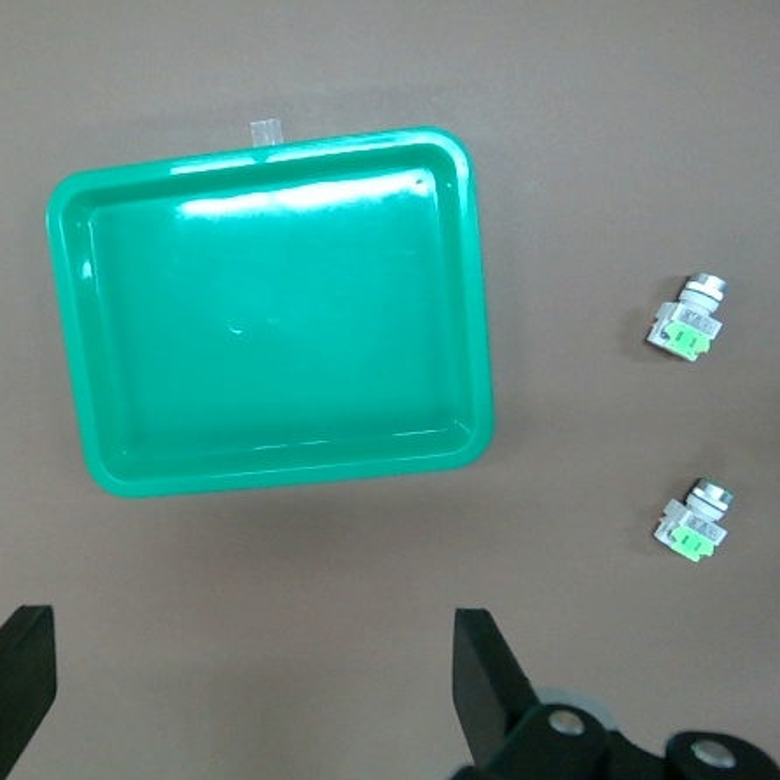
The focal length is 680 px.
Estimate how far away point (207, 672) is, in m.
0.615
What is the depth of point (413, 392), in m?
0.561
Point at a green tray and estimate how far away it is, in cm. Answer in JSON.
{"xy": [271, 306], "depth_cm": 55.6}
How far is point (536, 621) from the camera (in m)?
0.587
